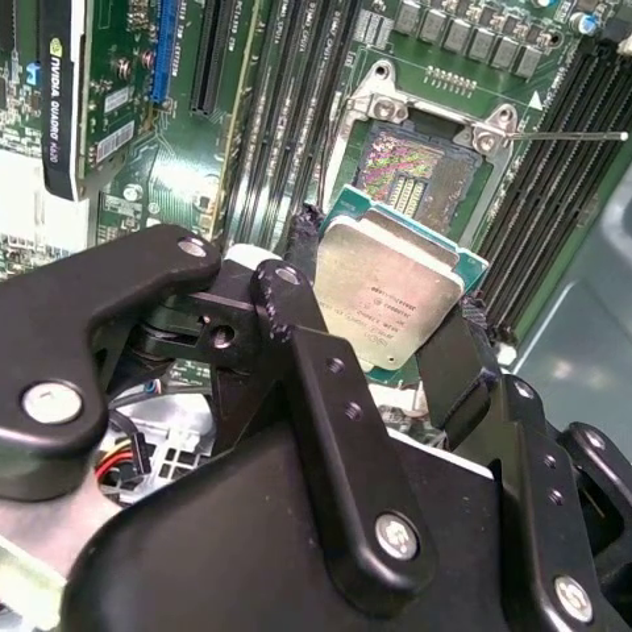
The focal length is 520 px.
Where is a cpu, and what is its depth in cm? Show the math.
Position in the image: (386, 300)
Endpoints: (317, 253), (440, 322)
Apparent size = √((440 − 317)² + (322 − 253)²) = 141 px
Actual size ≈ 4.0 cm
Depth = focal length × actual size ÷ apparent size = 520 × 4.0 ÷ 141 = 14.8 cm
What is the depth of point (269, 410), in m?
0.094
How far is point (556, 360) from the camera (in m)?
0.256
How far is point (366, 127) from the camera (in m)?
0.224
